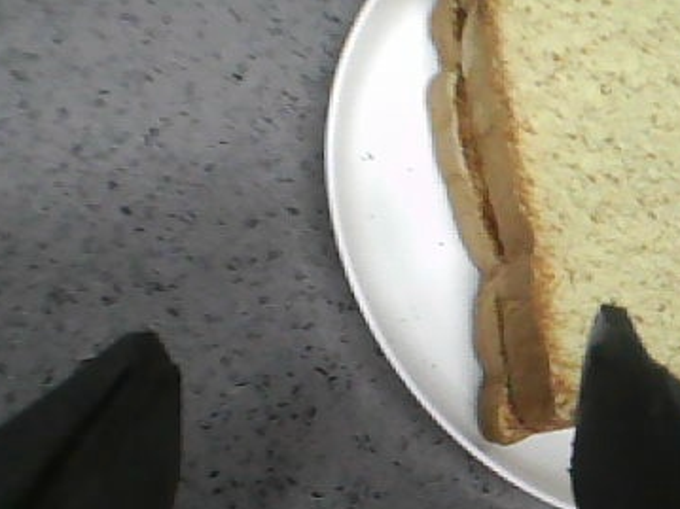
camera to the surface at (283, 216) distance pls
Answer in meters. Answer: Maybe 0.243 m.
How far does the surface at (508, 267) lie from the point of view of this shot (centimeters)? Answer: That's 22.4 cm.
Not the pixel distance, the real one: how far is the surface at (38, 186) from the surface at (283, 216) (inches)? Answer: The distance is about 2.3 in.
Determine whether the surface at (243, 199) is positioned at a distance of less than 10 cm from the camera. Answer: no
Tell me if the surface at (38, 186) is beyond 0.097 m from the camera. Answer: yes
